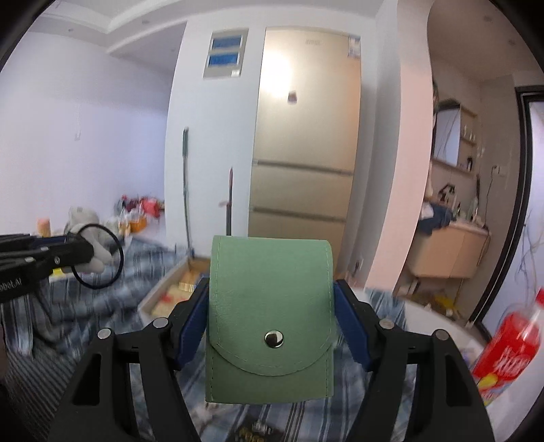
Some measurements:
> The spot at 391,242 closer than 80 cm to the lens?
Nope.
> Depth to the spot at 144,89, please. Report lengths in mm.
Looks like 2204 mm.
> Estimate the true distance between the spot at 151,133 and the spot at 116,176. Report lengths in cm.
Looks like 90.7 cm.
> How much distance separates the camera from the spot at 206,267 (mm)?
That's 418 mm.
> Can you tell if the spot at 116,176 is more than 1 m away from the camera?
Yep.
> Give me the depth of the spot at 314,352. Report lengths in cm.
Estimated at 9.3 cm.
